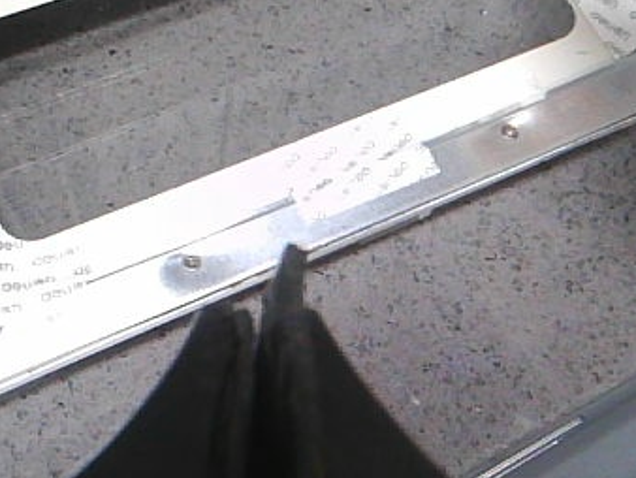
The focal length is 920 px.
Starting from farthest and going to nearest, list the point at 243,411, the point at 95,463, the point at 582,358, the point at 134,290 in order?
1. the point at 582,358
2. the point at 134,290
3. the point at 243,411
4. the point at 95,463

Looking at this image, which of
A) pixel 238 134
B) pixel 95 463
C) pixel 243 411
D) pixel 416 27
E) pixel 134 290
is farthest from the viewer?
pixel 416 27

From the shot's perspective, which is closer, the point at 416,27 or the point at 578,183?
the point at 578,183

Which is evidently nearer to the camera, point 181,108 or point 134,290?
point 134,290

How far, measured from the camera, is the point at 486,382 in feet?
1.05

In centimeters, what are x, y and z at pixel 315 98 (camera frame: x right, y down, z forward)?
(-0.1, -5.6, 36.3)

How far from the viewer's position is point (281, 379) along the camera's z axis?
105 millimetres

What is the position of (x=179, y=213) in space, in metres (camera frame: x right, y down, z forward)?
(-0.045, -0.008, 0.300)

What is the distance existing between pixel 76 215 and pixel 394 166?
11.7cm

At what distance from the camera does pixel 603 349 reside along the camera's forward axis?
32.9 cm

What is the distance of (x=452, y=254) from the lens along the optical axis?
340mm

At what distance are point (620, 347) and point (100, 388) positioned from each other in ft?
0.58

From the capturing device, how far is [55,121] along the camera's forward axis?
1.148 ft

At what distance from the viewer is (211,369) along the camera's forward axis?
102 mm

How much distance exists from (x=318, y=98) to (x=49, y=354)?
5.85 inches

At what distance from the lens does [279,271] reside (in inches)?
5.63

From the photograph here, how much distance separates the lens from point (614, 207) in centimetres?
35.3

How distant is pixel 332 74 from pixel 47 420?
0.556ft

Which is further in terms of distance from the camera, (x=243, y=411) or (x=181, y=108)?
(x=181, y=108)

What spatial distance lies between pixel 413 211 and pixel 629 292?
89 millimetres

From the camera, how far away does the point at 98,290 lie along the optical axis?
28.5 cm

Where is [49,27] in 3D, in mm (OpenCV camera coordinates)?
(-110, -86, 367)

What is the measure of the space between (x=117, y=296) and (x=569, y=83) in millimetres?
176
